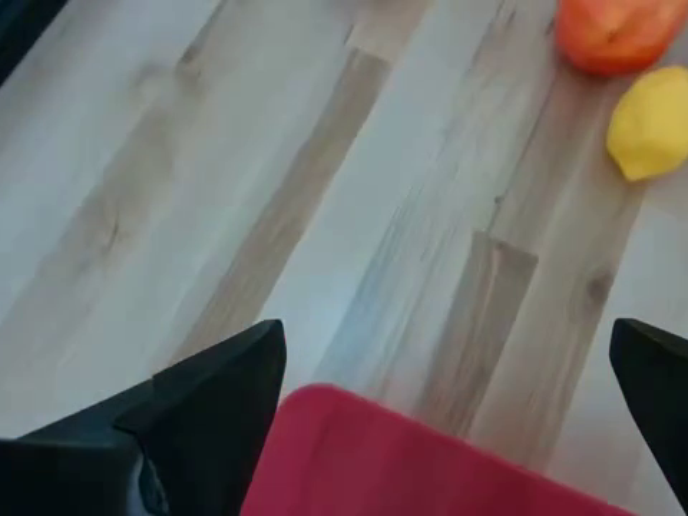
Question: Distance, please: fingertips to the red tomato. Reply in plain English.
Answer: The red tomato sits 0.233 m from the gripper's fingertips.

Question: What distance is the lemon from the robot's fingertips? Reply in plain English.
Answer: The gap between the jaw tips and the lemon is about 0.213 m.

